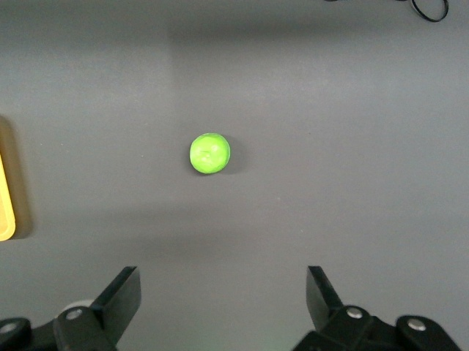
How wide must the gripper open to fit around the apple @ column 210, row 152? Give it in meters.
0.075 m
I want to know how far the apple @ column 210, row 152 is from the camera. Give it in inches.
19.8 in
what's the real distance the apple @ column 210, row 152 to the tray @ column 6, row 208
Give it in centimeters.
44.1 cm
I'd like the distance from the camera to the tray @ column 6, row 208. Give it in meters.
0.572 m
